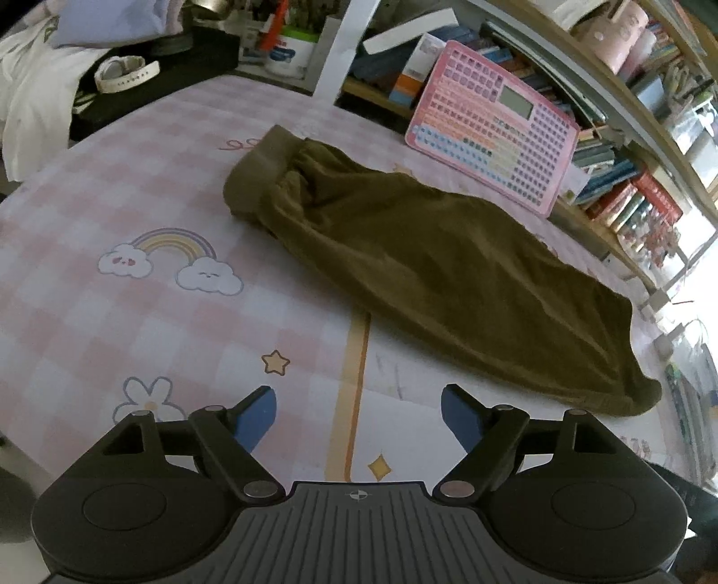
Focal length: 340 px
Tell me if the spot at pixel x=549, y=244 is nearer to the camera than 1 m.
yes
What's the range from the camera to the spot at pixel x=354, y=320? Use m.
approx. 0.224 m
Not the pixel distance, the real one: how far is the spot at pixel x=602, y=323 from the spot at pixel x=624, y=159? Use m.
approx. 0.466 m
